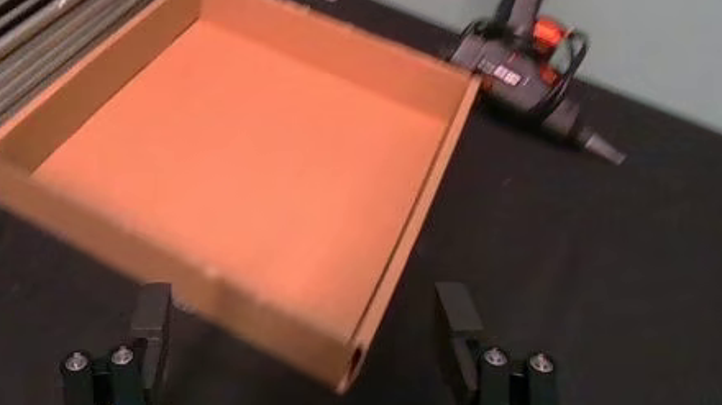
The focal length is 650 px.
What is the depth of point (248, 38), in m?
0.451
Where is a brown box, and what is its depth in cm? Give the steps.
Location: (246, 150)
Opposite edges: (74, 67), (416, 238)
Apparent span = √((416 − 74)² + (238 − 67)²) = 382 px
True span ≈ 20.1 cm
Depth = focal length × true span ÷ apparent span = 650 × 20.1 ÷ 382 = 34.2 cm
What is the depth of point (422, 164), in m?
0.385
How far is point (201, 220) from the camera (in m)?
0.335
